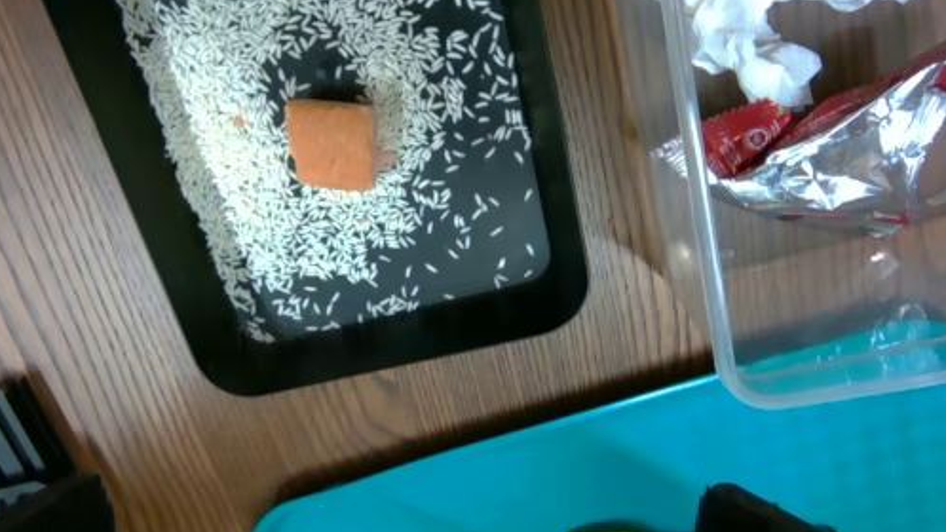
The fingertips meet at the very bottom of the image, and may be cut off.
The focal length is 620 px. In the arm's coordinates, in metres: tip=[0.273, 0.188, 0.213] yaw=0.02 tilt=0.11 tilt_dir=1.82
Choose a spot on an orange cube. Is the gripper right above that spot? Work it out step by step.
Orange cube: at (329, 126)
Going straight down, the gripper lands at: (416, 207)
Gap right in the picture ~ -0.036 m
Gap up in the picture ~ 0.040 m
Picture right, in the arm's axes = (cos(yaw), sin(yaw)) = (cos(0.02), sin(0.02)) = (1.000, 0.020)
Picture up, in the arm's axes = (-sin(yaw), cos(yaw)) = (-0.020, 1.000)
Move = gap right * picture right + gap up * picture up = -0.036 * (1.000, 0.020) + 0.040 * (-0.020, 1.000) = (-0.037, 0.039) m
Goal = tip + move = (0.273, 0.188) + (-0.037, 0.039) = (0.236, 0.227) m
Length of the move = sqrt((-0.037)**2 + 0.039**2) = 0.054 m
Lined up (within 0.02 m)? 0.054 >= 0.02, so no
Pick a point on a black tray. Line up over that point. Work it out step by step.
Black tray: at (247, 365)
Going straight down, the gripper lands at: (416, 207)
Gap right in the picture ~ -0.085 m
Gap up in the picture ~ -0.080 m
Picture right, in the arm's axes = (cos(yaw), sin(yaw)) = (cos(0.02), sin(0.02)) = (1.000, 0.020)
Picture up, in the arm's axes = (-sin(yaw), cos(yaw)) = (-0.020, 1.000)
Move = gap right * picture right + gap up * picture up = -0.085 * (1.000, 0.020) + (-0.080) * (-0.020, 1.000) = (-0.083, -0.082) m
Goal = tip + move = (0.273, 0.188) + (-0.083, -0.082) = (0.190, 0.106) m
Length of the move = sqrt((-0.083)**2 + (-0.082)**2) = 0.117 m
Lined up before the move (within 0.02 m)? 0.117 >= 0.02, so no
